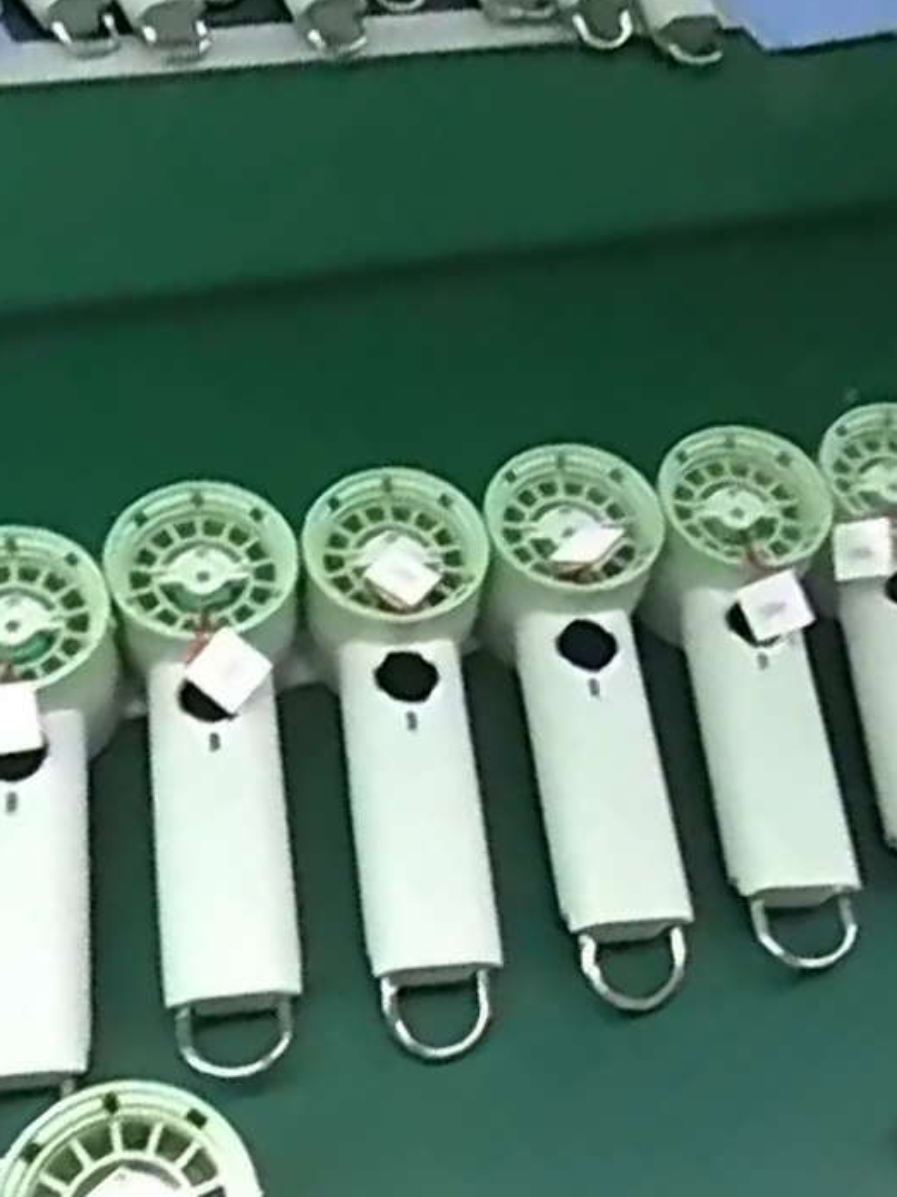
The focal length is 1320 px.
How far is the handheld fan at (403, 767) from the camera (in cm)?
44.7
